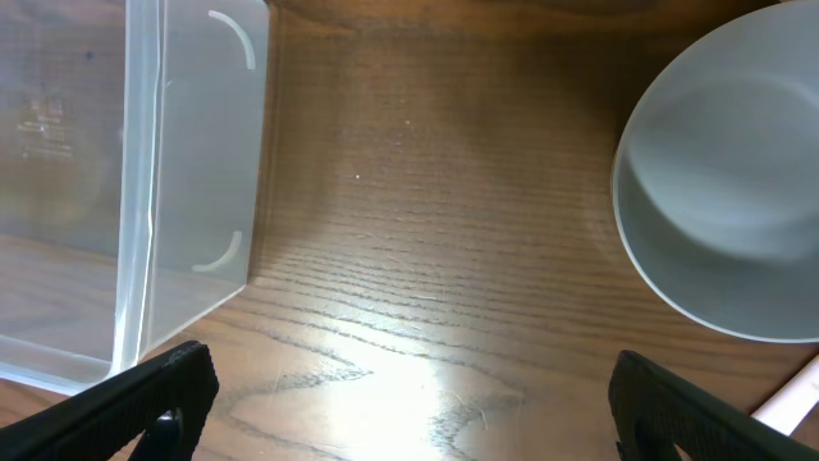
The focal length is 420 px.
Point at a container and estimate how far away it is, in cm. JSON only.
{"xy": [718, 161], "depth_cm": 18.7}
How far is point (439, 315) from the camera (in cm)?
22.4
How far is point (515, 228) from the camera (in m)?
0.210
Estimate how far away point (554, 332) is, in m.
0.214
